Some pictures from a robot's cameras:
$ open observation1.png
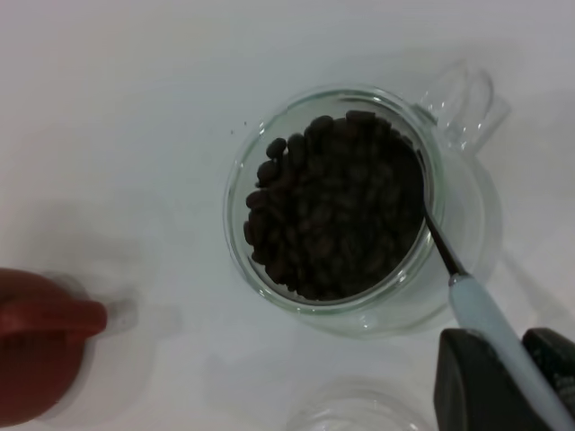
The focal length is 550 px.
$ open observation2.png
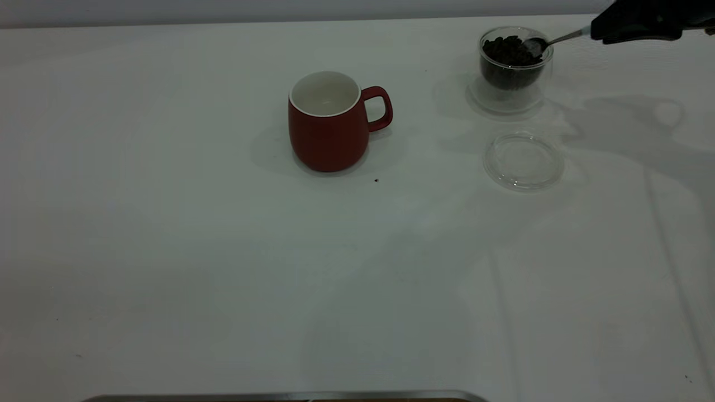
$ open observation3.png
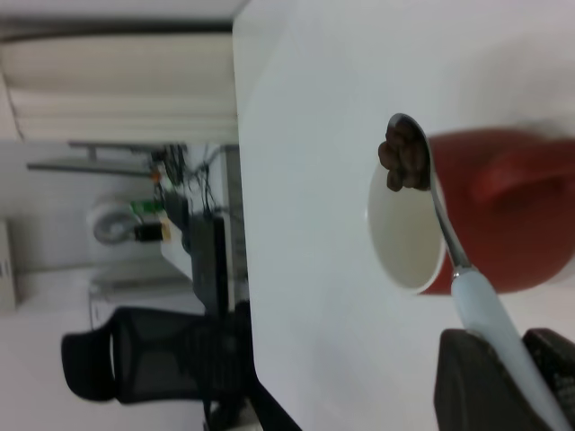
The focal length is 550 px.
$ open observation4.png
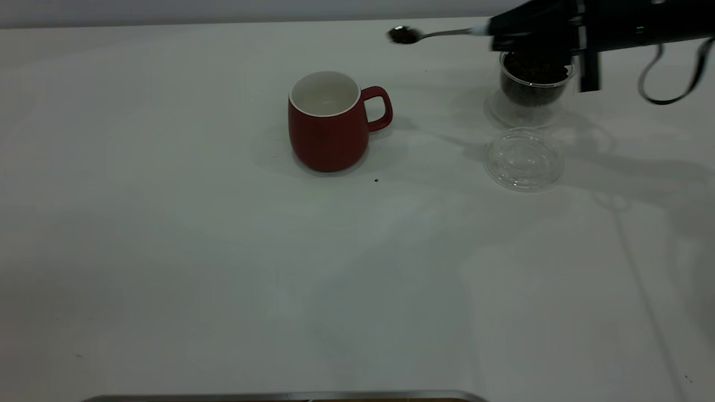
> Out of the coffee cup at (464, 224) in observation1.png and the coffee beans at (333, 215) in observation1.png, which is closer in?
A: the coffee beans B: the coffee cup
A
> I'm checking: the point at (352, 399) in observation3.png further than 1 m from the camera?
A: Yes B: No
B
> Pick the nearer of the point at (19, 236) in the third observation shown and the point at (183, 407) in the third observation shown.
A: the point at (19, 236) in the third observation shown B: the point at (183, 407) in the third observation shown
A
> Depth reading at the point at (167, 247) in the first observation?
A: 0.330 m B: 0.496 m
A
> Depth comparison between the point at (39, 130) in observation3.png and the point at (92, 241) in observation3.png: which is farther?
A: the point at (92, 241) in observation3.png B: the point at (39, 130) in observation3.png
A
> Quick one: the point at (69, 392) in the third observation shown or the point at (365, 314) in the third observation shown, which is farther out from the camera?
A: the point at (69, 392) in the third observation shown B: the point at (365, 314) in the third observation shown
A
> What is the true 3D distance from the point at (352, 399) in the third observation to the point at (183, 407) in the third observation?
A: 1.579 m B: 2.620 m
B
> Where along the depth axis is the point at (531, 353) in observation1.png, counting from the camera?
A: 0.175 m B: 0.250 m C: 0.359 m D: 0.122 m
D
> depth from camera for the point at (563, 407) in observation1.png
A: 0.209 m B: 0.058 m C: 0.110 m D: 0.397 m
C
